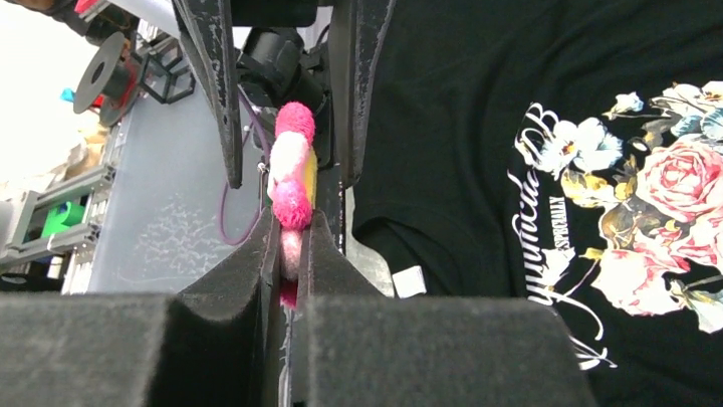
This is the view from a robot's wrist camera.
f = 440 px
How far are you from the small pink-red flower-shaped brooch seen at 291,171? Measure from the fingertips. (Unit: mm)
26 millimetres.
